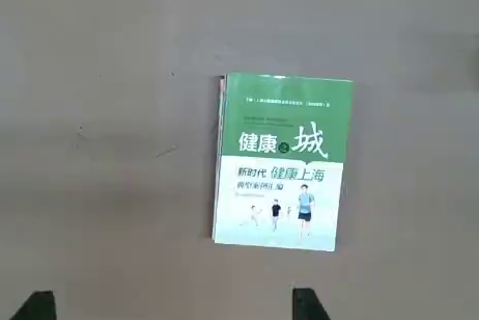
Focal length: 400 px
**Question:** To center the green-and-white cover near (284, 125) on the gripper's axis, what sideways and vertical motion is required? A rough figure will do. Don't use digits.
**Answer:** right by twelve centimetres, up by four centimetres

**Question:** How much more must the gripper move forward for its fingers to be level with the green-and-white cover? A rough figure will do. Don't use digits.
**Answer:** forty centimetres

